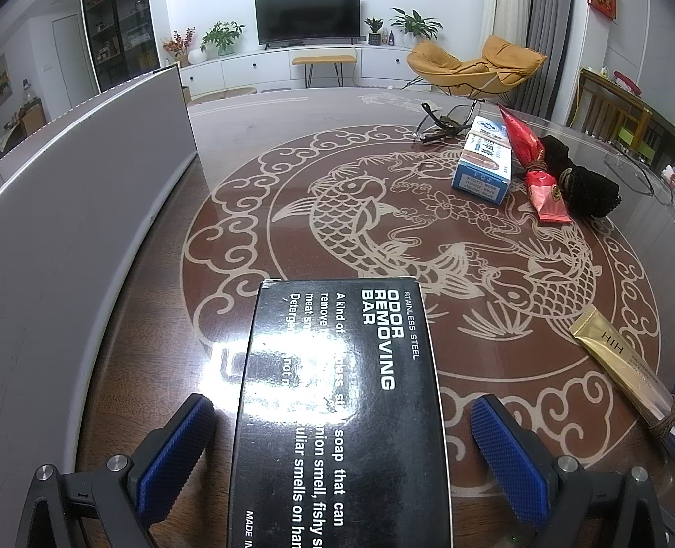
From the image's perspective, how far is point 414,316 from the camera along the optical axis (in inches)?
3.79

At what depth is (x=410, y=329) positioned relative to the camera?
0.305 feet

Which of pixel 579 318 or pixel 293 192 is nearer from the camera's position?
pixel 579 318

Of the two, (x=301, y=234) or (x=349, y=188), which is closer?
(x=301, y=234)

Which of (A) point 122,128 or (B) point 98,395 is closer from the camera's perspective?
(B) point 98,395

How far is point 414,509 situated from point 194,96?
323.9 centimetres

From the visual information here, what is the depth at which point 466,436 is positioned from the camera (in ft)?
0.32

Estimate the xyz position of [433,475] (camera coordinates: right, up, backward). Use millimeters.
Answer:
(25, -51, -62)

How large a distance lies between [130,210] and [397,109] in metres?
0.33

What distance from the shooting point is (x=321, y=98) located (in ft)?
1.26

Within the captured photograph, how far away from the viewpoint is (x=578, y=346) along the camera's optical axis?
0.401ft

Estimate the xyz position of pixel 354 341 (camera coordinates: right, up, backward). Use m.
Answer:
(0.005, -0.020, -0.090)

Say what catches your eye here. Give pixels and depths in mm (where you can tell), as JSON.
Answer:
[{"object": "blue-and-white carton", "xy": [485, 165], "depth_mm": 198}, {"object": "round glass-topped table", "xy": [230, 130]}, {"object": "black box", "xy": [344, 433], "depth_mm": 72}, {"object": "red foil packet", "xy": [537, 175], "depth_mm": 196}, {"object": "grey upright panel", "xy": [76, 205]}]

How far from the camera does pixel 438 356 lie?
12.3 cm

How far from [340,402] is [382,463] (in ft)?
0.07

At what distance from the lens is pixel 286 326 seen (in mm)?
94

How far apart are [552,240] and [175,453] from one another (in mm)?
243

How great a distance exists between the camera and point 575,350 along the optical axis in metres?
0.12
